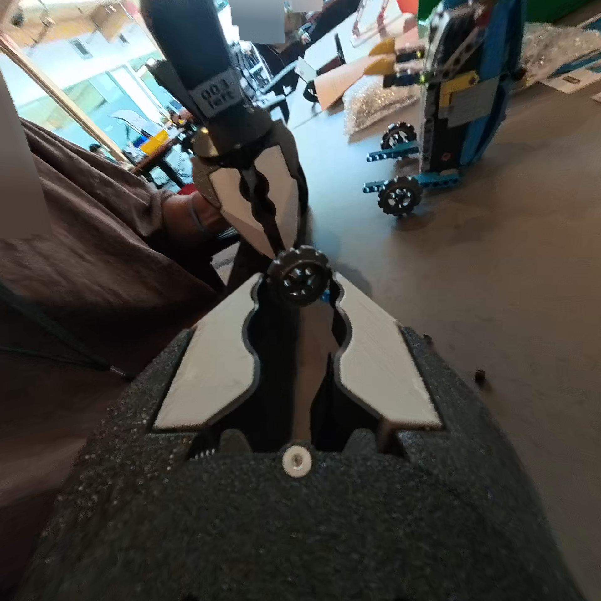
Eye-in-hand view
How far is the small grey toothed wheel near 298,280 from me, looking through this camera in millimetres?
around 138 millimetres
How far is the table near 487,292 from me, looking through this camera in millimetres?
around 171 millimetres
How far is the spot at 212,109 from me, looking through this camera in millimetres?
around 220 millimetres
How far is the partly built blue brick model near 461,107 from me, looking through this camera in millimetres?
around 197 millimetres
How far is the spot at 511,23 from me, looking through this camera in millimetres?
around 163 millimetres
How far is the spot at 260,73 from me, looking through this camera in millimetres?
around 4187 millimetres
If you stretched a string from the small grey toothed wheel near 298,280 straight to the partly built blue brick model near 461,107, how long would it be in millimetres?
around 198 millimetres
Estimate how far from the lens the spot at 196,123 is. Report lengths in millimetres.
around 2819 millimetres
